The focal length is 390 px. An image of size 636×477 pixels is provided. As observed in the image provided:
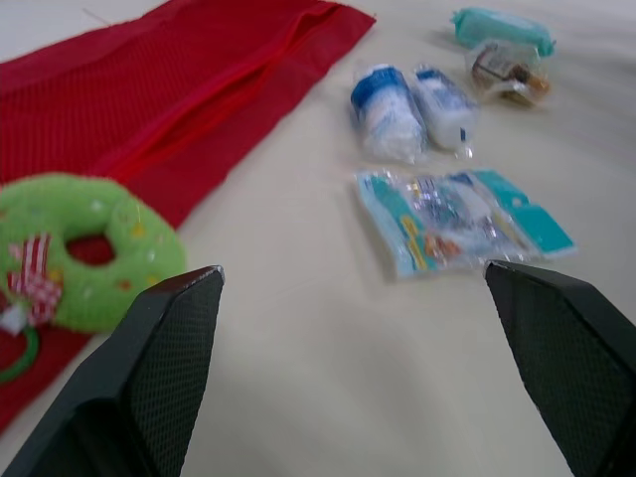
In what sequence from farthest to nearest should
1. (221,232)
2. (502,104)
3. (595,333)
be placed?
(502,104)
(221,232)
(595,333)

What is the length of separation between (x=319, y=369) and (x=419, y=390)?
3.6 centimetres

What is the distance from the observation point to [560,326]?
0.07 m

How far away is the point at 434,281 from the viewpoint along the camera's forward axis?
6.87 inches

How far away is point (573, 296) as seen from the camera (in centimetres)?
7.0

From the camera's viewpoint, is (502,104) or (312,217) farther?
(502,104)

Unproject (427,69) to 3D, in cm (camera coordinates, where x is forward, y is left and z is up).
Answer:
(27.5, -7.7, 12.1)

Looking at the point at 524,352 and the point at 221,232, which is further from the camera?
the point at 221,232

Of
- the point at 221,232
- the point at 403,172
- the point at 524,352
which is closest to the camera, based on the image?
the point at 524,352

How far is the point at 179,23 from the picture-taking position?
30.3 centimetres

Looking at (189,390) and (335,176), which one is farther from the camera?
(335,176)

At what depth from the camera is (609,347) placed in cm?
6.1

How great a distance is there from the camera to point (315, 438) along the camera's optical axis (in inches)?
4.72

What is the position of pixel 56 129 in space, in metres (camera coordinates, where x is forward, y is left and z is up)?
(0.195, 0.133, 0.055)

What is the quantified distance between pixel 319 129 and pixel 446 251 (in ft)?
0.36

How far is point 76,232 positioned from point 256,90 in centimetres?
15.7

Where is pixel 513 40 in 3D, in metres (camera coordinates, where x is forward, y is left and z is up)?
(0.356, -0.179, 0.184)

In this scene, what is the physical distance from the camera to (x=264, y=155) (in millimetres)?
215

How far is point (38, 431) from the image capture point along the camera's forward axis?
53mm

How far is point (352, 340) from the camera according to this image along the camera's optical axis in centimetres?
14.9

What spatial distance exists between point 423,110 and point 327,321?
0.17 meters

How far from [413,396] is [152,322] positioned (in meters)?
0.10

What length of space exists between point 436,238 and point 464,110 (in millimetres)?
107
